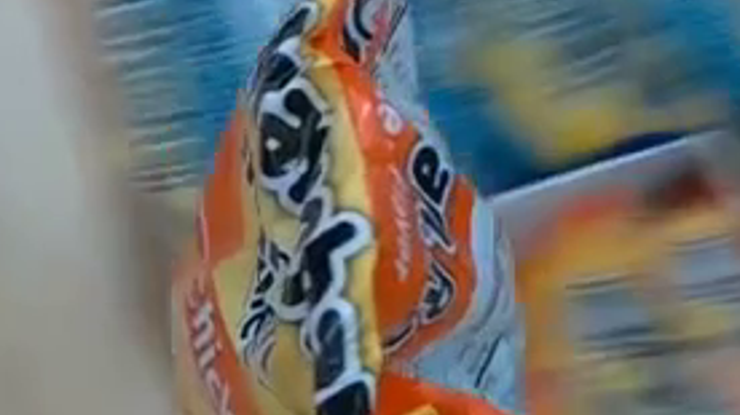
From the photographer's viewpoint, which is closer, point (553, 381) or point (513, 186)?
point (553, 381)

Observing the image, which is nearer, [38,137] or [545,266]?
[545,266]

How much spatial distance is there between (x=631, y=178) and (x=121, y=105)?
0.214 meters

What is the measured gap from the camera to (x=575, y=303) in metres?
0.269

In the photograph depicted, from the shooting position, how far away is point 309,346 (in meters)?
0.097

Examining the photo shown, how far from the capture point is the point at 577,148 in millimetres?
308

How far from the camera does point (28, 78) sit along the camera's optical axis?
383 mm

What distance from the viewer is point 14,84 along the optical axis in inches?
14.97

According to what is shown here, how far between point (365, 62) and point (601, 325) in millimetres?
173

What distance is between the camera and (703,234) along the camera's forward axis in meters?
0.290

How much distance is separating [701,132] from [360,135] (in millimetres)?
232

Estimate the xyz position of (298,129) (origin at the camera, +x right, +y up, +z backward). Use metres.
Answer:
(-0.009, 0.009, -0.109)

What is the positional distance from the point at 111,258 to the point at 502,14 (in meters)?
0.174

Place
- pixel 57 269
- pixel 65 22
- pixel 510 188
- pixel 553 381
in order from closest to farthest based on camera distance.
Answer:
pixel 553 381 < pixel 510 188 < pixel 57 269 < pixel 65 22

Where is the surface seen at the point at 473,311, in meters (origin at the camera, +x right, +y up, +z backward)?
(0.013, -0.014, -0.114)

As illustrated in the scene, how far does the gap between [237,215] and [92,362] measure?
22.7cm

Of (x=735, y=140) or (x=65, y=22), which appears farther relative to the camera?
(x=65, y=22)

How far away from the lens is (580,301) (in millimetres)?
269

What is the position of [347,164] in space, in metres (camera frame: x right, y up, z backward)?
(-0.003, 0.005, -0.103)

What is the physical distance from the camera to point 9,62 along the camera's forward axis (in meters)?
0.386

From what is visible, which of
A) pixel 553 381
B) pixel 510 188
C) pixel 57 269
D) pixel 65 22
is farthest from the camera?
pixel 65 22

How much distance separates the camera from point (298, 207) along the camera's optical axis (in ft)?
0.346

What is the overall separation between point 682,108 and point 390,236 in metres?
0.236
